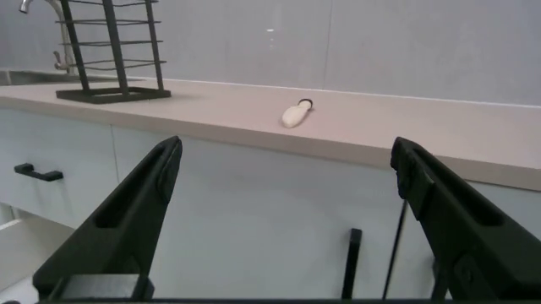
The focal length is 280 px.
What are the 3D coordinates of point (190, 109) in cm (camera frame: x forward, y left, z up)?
(38.7, 11.1, 6.0)

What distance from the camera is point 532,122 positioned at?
45.2 centimetres

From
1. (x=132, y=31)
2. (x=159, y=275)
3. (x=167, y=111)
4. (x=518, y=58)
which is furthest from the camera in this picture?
(x=132, y=31)

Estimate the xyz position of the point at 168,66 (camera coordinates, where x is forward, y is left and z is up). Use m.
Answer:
(1.046, 0.385, 0.328)

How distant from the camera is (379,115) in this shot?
0.409 metres

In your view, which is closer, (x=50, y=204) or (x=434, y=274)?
(x=434, y=274)

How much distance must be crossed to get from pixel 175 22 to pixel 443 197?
3.599ft

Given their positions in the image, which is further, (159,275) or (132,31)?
(132,31)

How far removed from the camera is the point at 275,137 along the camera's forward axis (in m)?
0.292

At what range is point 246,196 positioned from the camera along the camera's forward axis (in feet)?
1.129

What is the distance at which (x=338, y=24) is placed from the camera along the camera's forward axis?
2.619ft

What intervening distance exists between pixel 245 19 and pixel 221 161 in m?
0.710

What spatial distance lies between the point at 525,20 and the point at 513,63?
98mm

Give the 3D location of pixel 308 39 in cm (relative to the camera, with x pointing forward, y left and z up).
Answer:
(83.9, -11.9, 34.6)

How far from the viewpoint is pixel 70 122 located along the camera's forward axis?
43.2cm

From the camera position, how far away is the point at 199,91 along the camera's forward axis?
597mm

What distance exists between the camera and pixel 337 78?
0.839 meters

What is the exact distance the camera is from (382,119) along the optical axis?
381 mm

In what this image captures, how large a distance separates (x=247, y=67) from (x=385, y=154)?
76.0 cm

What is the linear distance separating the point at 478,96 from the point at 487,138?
0.529m

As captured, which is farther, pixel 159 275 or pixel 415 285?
pixel 159 275

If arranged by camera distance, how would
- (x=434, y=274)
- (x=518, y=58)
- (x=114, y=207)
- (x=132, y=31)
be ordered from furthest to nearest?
(x=132, y=31)
(x=518, y=58)
(x=434, y=274)
(x=114, y=207)

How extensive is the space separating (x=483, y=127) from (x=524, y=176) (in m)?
0.188
